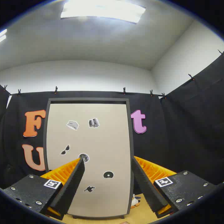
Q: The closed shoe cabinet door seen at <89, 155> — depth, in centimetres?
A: around 36.8 centimetres
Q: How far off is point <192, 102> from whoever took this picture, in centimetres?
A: around 79.1 centimetres
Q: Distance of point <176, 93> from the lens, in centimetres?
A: around 100.8 centimetres
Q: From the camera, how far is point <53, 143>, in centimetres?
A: around 36.5 centimetres
